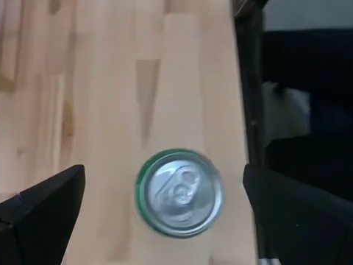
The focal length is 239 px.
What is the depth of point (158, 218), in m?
0.158
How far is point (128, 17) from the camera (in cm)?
33.3
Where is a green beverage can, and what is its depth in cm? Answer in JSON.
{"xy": [180, 193], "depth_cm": 16.2}
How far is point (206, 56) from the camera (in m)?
0.320
